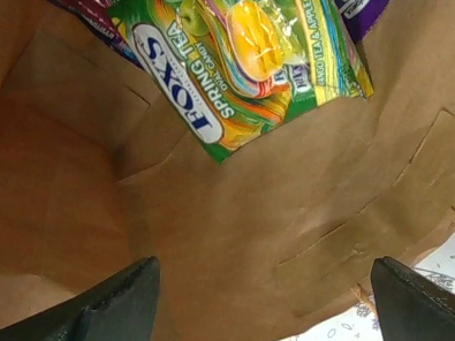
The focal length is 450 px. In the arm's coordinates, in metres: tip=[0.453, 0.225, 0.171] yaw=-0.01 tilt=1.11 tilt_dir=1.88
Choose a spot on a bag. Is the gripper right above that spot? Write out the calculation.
Bag: at (380, 195)
Where the gripper would land: (406, 270)
Gap right in the image ≈ -0.010 m
Gap up in the image ≈ 0.047 m
Image right, in the arm's axes = (cos(yaw), sin(yaw)) = (cos(-0.01), sin(-0.01)) = (1.000, -0.010)
Image up, in the arm's axes = (-sin(yaw), cos(yaw)) = (0.010, 1.000)
Move = gap right × image right + gap up × image up = -0.010 × (1.000, -0.010) + 0.047 × (0.010, 1.000) = (-0.010, 0.047) m
Target = tip + move = (0.453, 0.225) + (-0.010, 0.047) = (0.443, 0.272) m
Length of the move = √((-0.010)² + 0.047²) = 0.048 m
Lined up (within 0.02 m)? 0.048 ≥ 0.02, so no
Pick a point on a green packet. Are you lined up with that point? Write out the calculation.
Green packet: at (242, 46)
Where the gripper would land: (406, 270)
Gap right in the image ≈ -0.078 m
Gap up in the image ≈ 0.142 m
Image right, in the arm's axes = (cos(yaw), sin(yaw)) = (cos(-0.01), sin(-0.01)) = (1.000, -0.010)
Image up, in the arm's axes = (-sin(yaw), cos(yaw)) = (0.010, 1.000)
Move = gap right × image right + gap up × image up = -0.078 × (1.000, -0.010) + 0.142 × (0.010, 1.000) = (-0.077, 0.143) m
Target = tip + move = (0.453, 0.225) + (-0.077, 0.143) = (0.376, 0.368) m
Length of the move = √((-0.077)² + 0.143²) = 0.162 m
Lined up (within 0.02 m)? 0.162 ≥ 0.02, so no
